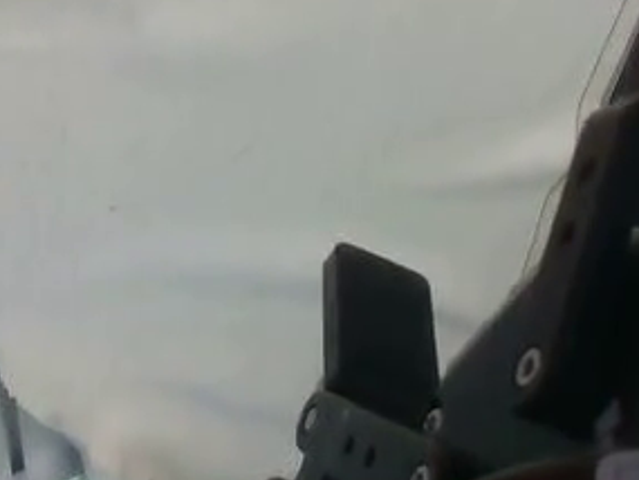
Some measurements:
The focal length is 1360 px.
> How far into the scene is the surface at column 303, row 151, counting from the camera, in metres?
0.738 m.
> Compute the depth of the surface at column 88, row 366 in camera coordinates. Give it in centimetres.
78.9 cm.
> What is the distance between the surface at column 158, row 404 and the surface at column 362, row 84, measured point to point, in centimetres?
27.0 cm.
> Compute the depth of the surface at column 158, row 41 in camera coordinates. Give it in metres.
0.611 m.
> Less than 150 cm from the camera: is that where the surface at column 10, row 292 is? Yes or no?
Yes.
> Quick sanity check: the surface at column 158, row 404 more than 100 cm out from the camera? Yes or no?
No.
